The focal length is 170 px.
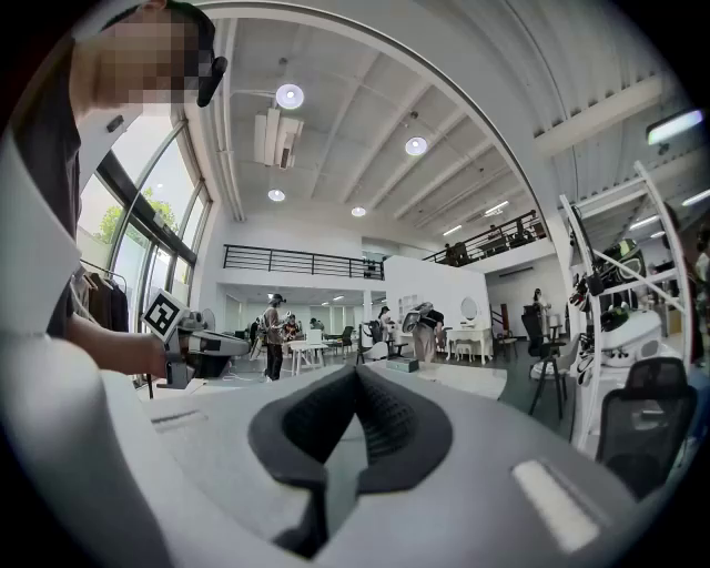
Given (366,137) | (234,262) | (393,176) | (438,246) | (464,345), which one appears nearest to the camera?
(464,345)

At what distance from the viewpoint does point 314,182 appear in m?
5.513

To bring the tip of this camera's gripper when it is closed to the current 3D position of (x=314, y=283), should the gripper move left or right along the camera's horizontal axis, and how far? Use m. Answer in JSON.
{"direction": "left", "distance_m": 1.449}

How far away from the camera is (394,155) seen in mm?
4889

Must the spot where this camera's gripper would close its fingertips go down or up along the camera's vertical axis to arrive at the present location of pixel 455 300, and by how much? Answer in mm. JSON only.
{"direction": "down", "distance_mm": 435}

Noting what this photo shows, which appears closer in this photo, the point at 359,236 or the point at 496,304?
the point at 496,304

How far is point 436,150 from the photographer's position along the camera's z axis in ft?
14.524

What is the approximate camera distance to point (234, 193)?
12.941ft

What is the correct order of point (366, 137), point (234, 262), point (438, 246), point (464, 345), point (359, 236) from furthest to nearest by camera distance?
point (438, 246) → point (359, 236) → point (234, 262) → point (366, 137) → point (464, 345)

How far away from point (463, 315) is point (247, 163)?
7.819 meters

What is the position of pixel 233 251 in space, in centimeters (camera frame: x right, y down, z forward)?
(-413.5, -105.2, 489.3)

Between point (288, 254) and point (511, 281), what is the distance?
756.8 centimetres

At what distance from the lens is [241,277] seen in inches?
188.64

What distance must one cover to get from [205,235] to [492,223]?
450.45 inches

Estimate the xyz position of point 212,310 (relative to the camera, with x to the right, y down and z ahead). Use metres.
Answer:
(-4.264, 0.829, 4.060)

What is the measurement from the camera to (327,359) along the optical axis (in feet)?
16.009

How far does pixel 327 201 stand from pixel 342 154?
2.348 meters

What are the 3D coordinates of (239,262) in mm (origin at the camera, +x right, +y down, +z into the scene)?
(-3904, -668, 4932)

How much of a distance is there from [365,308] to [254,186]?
629.6 cm

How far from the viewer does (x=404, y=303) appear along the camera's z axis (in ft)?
18.874

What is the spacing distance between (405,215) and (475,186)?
3.483m

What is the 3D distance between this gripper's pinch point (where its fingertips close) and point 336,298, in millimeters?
7118

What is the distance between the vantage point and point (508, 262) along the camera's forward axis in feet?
12.886

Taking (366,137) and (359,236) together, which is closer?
(366,137)

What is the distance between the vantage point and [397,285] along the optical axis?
20.361ft

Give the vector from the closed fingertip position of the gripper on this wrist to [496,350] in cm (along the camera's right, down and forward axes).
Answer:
(357.0, 166.4, 322.0)

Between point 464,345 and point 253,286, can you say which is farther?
point 253,286
